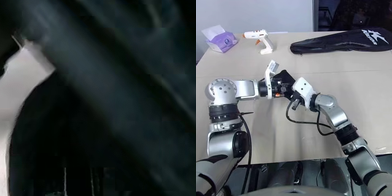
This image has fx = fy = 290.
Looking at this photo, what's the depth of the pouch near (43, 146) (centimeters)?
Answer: Roughly 7.2cm
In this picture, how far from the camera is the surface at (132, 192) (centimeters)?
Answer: Roughly 6.8cm
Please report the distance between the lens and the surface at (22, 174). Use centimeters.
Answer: Roughly 6.8cm
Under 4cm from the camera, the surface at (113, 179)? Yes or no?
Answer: No
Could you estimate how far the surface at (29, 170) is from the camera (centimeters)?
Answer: Roughly 6.9cm
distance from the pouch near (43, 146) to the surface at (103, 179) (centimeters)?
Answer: Roughly 1.7cm
